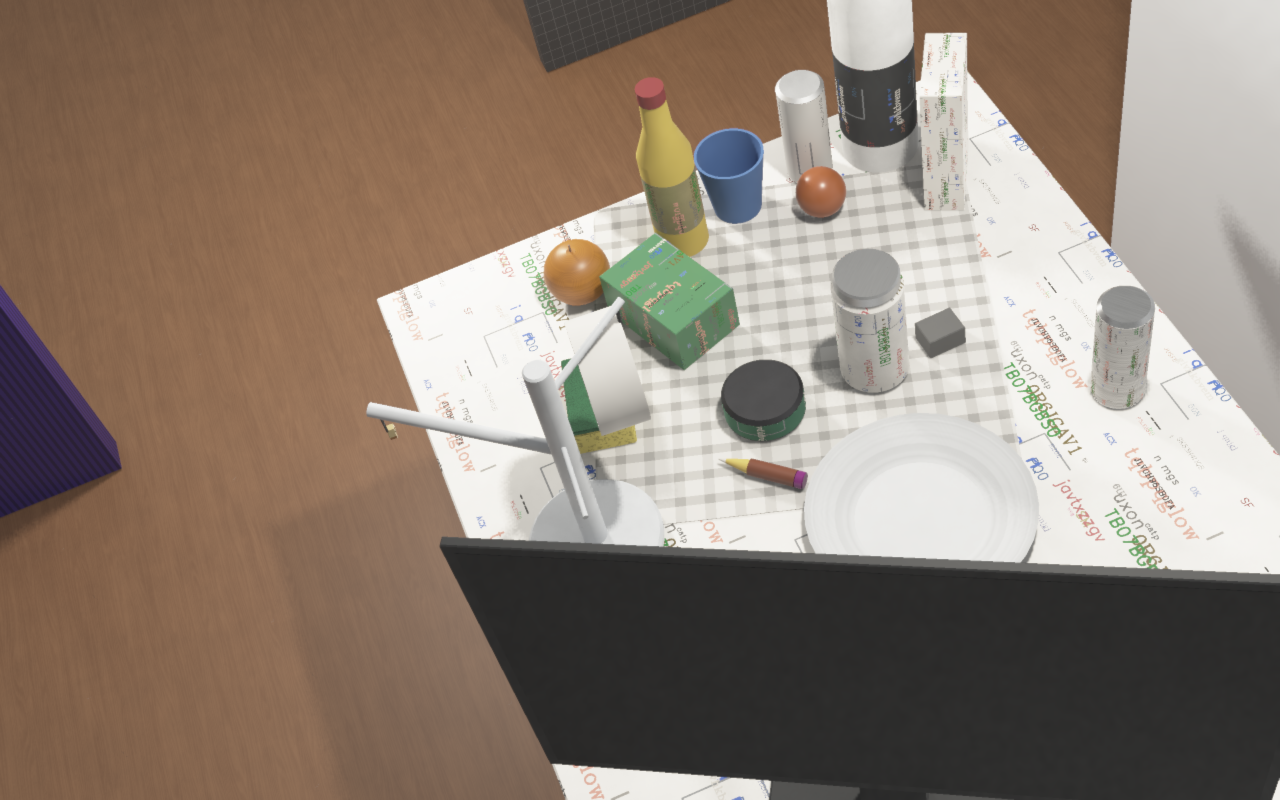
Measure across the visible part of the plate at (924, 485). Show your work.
Real size ≈ 21.6 cm
Edge pixels: (810, 480), (1036, 490)
Size in the image = sqrt((1036 - 810)^2 + (490 - 480)^2) = 226 px
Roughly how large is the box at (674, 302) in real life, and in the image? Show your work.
Real size ≈ 13.9 cm
Edge pixels: (620, 261), (721, 339)
Size in the image = sqrt((721 - 620)^2 + (339 - 261)^2) = 128 px
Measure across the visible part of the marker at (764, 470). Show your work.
Real size ≈ 9.5 cm
Edge pixels: (718, 459), (806, 481)
Size in the image = sqrt((806 - 718)^2 + (481 - 459)^2) = 91 px
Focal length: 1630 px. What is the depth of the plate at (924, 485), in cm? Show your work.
Distance from the camera = focal length * real size / size in the image = 1630 * 21.6 / 226 = 155.8 cm
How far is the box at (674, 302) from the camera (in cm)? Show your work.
Distance from the camera = focal length * real size / size in the image = 1630 * 13.9 / 128 = 177.0 cm
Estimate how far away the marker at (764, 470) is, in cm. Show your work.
Distance from the camera = focal length * real size / size in the image = 1630 * 9.5 / 91 = 170.2 cm
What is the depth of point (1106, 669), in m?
1.115
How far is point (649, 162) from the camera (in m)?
1.725
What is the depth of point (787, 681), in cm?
120.4
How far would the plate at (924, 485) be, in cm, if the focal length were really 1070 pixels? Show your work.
Distance from the camera = focal length * real size / size in the image = 1070 * 21.6 / 226 = 102.3 cm
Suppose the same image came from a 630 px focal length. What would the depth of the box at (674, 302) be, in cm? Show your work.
Distance from the camera = focal length * real size / size in the image = 630 * 13.9 / 128 = 68.4 cm
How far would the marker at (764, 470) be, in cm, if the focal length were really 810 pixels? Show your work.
Distance from the camera = focal length * real size / size in the image = 810 * 9.5 / 91 = 84.6 cm
